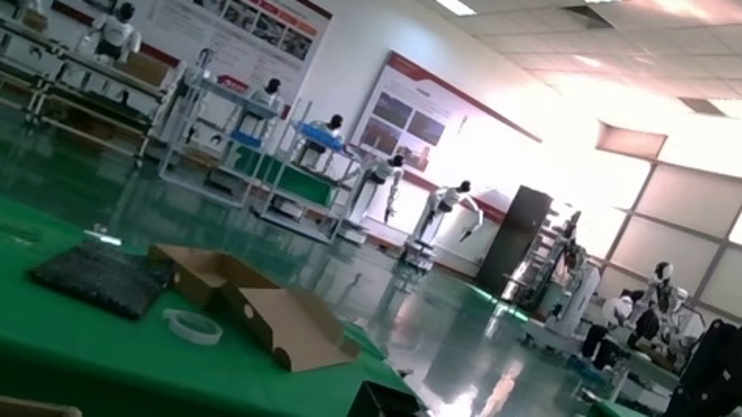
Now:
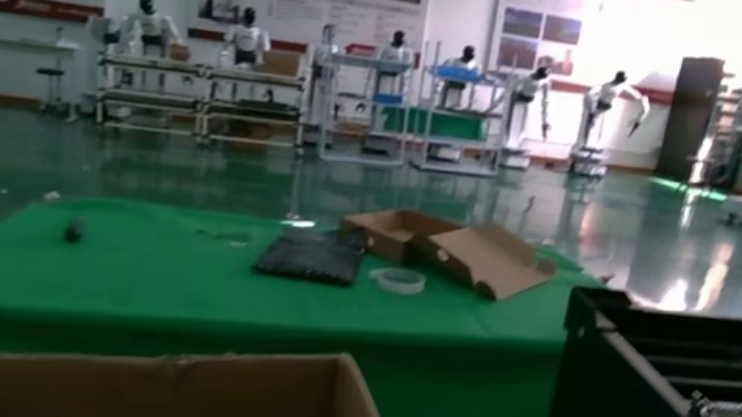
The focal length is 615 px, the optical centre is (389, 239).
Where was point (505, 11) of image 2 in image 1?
[380, 95]
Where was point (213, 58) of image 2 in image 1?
[72, 39]
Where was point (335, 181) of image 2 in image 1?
[168, 204]
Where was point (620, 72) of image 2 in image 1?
[466, 182]
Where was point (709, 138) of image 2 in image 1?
[526, 262]
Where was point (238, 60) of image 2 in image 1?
[100, 50]
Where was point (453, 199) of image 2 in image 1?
[284, 255]
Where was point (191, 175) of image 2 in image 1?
[5, 152]
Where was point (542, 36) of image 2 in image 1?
[407, 128]
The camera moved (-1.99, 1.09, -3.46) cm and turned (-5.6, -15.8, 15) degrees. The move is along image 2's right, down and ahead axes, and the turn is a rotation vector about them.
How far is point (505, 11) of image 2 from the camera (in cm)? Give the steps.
Match in image 1: (380, 95)
Lens distortion: small
With the camera's turn undone = (380, 95) rotated by (5.6, 15.8, -15) degrees = (506, 10)
Shift in x = 506 - 505 = 1 px, too small to triangulate
Depth by eye ≈ 754.3 cm
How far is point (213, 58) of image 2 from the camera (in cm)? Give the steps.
Match in image 1: (72, 39)
Lens distortion: small
With the camera's turn undone = (72, 39) rotated by (5.6, 15.8, -15) degrees = (213, 58)
Shift in x = 213 - 213 = 0 px, too small to triangulate
Depth by eye ≈ 695.2 cm
